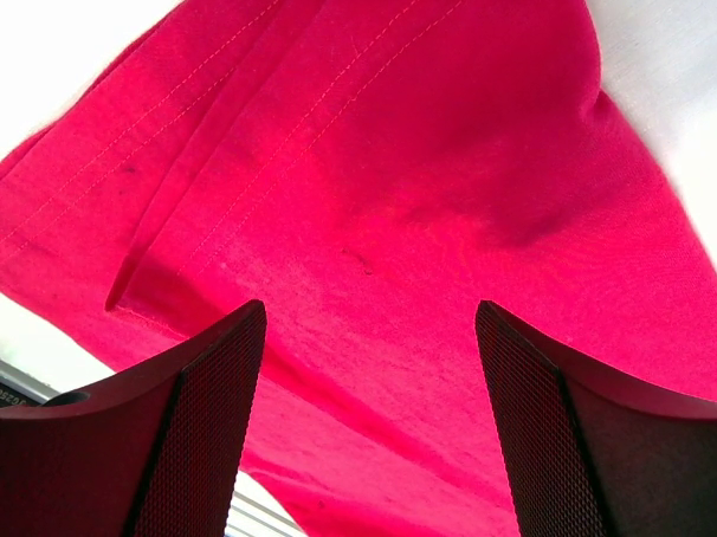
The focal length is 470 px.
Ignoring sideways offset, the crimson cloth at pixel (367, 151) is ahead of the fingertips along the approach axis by 3.4 centimetres.
